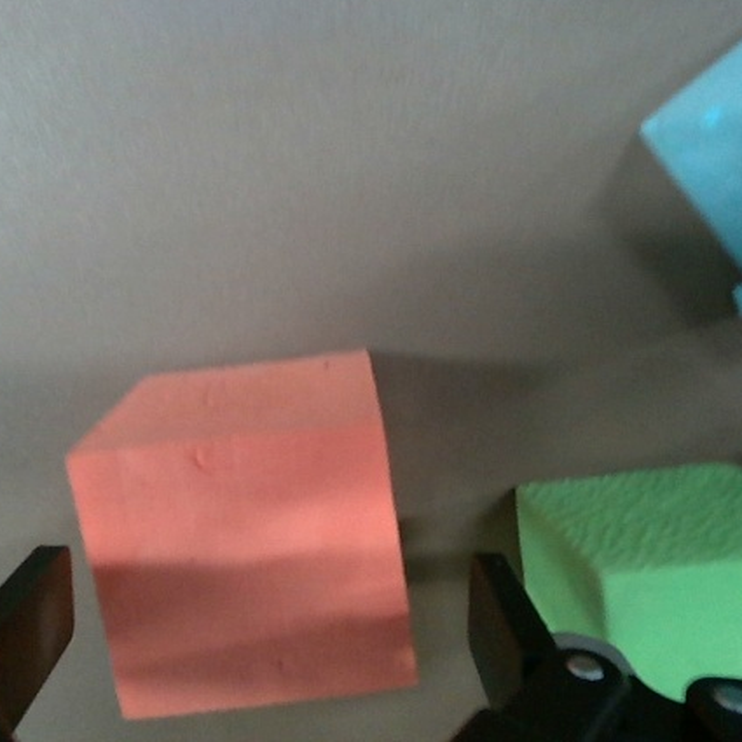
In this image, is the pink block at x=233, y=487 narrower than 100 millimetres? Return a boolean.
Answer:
true
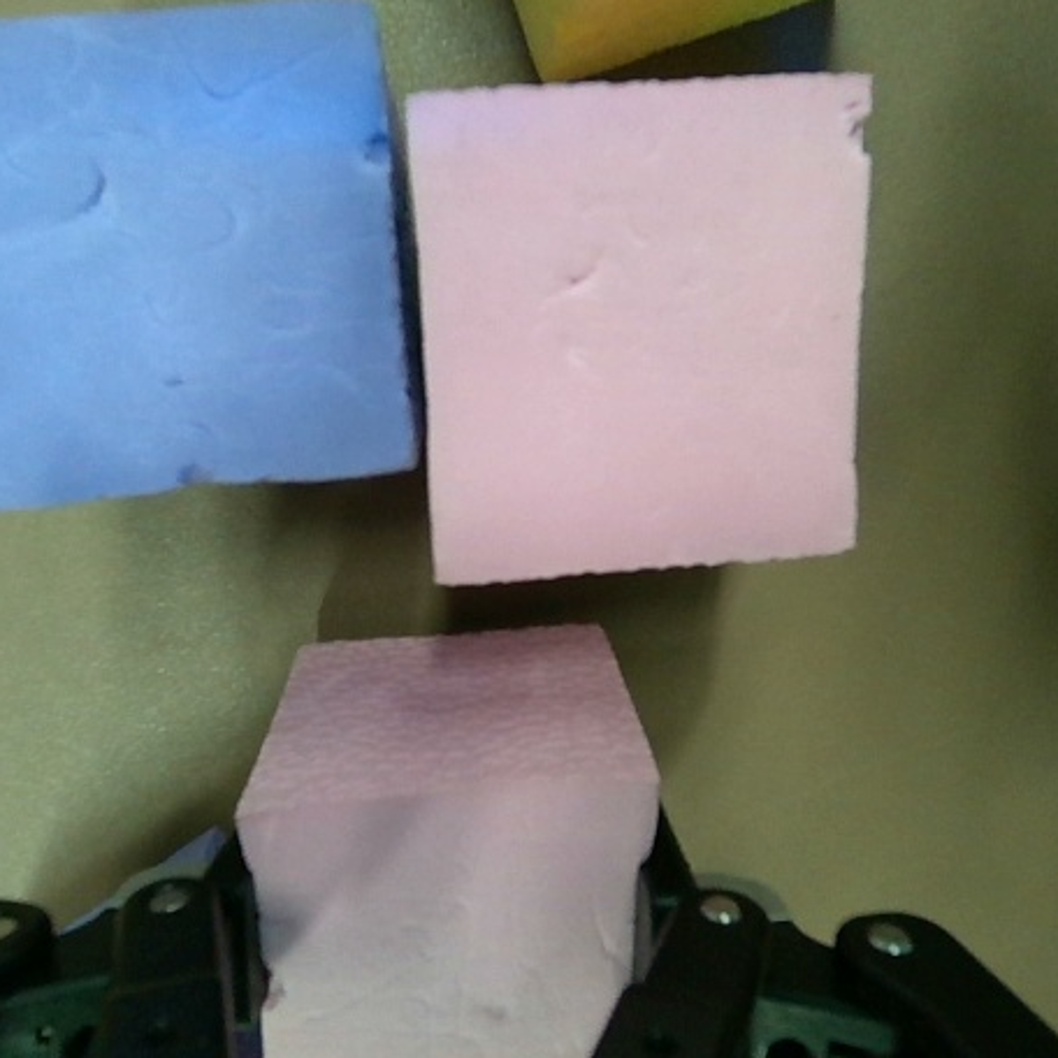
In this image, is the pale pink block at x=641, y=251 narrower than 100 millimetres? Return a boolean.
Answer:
true
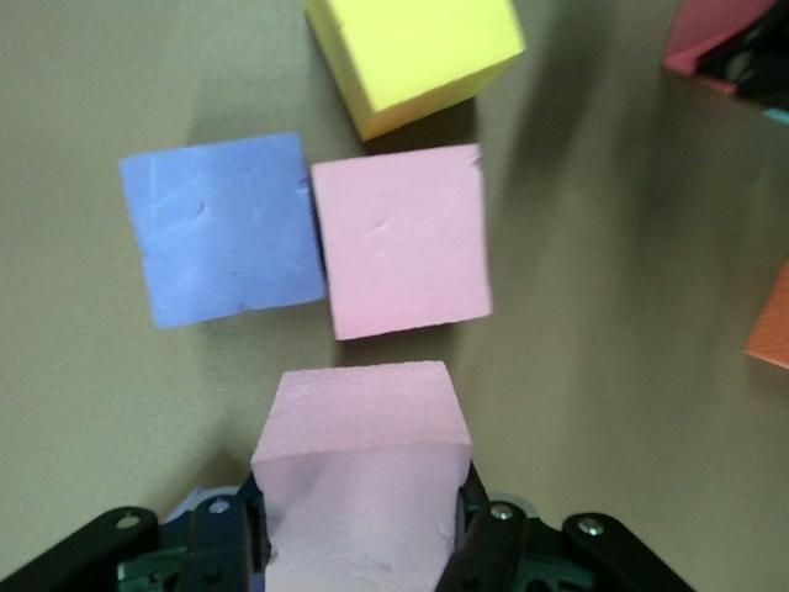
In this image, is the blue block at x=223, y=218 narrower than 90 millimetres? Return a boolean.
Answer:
true
